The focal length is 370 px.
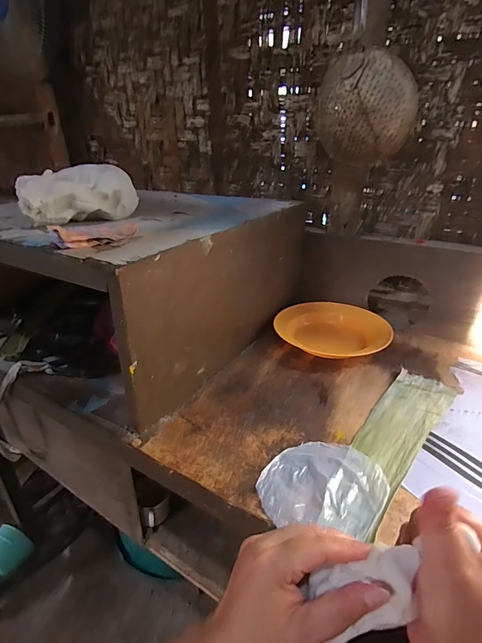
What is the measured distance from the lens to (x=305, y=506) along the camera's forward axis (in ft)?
1.319

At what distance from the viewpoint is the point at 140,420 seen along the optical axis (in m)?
0.502

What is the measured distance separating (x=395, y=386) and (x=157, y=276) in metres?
0.417

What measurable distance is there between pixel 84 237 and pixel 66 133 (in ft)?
3.335

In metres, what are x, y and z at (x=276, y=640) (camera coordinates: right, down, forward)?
(0.022, 0.194, 0.216)

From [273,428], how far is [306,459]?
70 mm

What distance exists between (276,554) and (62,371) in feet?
1.734

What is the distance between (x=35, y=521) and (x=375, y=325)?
1171mm

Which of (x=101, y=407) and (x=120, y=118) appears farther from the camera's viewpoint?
(x=120, y=118)

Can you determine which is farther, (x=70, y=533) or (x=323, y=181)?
(x=70, y=533)

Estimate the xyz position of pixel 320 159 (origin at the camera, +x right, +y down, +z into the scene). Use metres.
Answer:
(0.193, -0.397, 0.949)

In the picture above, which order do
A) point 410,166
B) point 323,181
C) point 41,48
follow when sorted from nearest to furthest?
point 410,166 < point 323,181 < point 41,48

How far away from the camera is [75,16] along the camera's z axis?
107.9 centimetres

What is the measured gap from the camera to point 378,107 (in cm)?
66.8

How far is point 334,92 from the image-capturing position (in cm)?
68.8

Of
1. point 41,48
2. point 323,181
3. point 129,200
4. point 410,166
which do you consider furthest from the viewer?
point 41,48

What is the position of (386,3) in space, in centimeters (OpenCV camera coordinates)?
(25.7, -56.1, 70.3)

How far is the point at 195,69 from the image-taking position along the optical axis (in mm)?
998

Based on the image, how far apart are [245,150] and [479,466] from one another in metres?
0.893

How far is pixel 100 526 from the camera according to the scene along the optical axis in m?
1.116

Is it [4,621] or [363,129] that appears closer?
[363,129]

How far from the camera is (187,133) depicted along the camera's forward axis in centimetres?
109.3

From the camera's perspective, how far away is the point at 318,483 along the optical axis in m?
0.433
